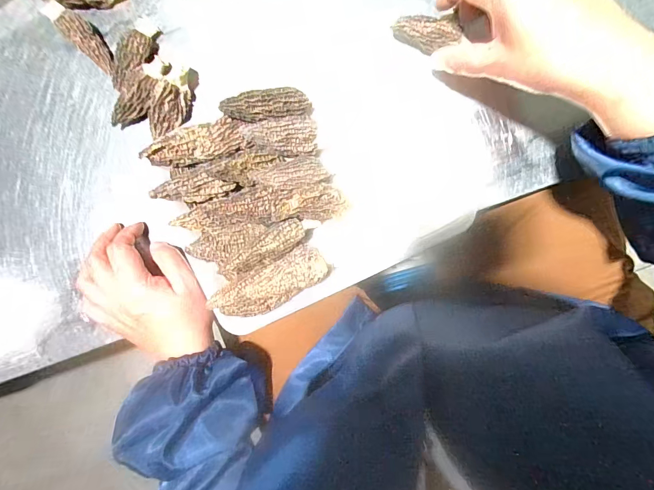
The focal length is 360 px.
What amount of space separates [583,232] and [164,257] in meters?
0.42

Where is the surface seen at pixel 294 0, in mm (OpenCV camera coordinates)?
(-36, -273, 388)

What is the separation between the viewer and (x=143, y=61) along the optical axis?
352 millimetres

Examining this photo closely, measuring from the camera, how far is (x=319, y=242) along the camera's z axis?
15.09 inches

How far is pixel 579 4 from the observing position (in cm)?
21.7

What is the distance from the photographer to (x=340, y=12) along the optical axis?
39.6 cm

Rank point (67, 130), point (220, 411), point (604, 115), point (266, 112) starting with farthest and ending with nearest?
point (67, 130) > point (220, 411) > point (266, 112) > point (604, 115)

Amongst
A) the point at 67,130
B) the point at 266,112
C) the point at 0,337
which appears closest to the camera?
the point at 266,112

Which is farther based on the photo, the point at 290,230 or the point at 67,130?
the point at 67,130

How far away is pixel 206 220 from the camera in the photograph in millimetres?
337

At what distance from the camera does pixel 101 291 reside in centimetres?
34.5

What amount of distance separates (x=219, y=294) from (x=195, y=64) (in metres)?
0.24

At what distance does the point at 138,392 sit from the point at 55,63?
0.36 meters

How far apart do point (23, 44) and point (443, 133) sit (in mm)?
482

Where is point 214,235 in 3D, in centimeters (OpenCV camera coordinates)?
(-10.2, -1.0, 32.6)

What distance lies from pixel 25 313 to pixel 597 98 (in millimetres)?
793

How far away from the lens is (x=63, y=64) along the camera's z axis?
382 millimetres

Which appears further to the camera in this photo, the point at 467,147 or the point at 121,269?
the point at 467,147

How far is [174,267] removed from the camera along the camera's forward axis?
0.35 metres

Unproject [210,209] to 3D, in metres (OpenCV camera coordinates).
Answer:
(-0.101, -0.031, 0.310)

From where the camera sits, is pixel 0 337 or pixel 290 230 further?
pixel 0 337

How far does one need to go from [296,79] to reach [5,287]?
550 millimetres

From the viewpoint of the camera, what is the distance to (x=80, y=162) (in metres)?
0.39
